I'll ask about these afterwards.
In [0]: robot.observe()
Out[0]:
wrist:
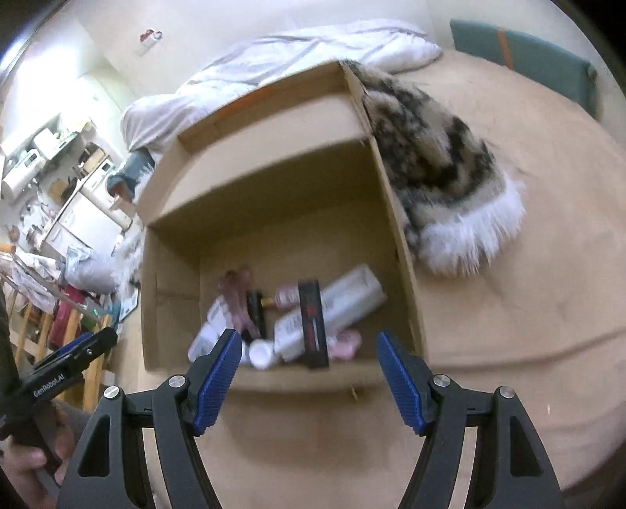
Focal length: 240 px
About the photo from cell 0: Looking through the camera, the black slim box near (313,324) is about 20.5 cm away.
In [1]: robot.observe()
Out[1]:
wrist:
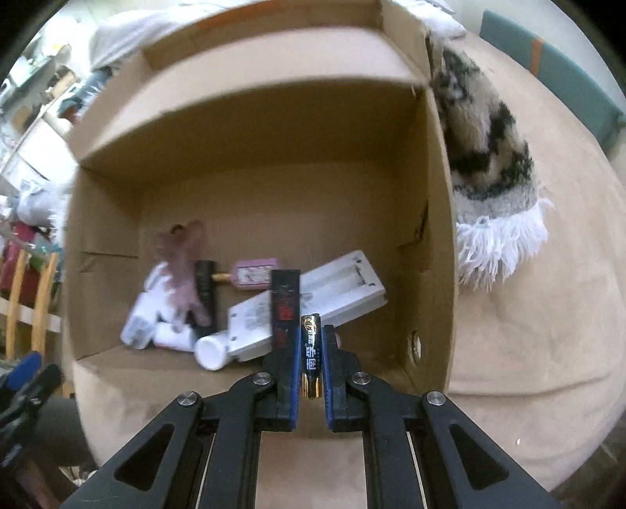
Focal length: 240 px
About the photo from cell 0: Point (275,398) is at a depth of 23.5 cm.
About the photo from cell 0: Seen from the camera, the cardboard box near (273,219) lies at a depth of 29.3 cm.
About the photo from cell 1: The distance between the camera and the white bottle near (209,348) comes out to 16.2 cm.
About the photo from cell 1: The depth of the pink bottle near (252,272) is 19.0 cm.
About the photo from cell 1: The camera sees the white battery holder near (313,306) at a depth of 16.4 cm.
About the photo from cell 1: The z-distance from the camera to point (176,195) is 21.4 cm.
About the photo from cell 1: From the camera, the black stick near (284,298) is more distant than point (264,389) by 7.3 cm.
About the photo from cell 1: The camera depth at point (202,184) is 21.0 cm.
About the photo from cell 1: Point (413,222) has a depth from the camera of 14.6 cm.
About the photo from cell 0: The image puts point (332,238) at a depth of 27.2 cm.
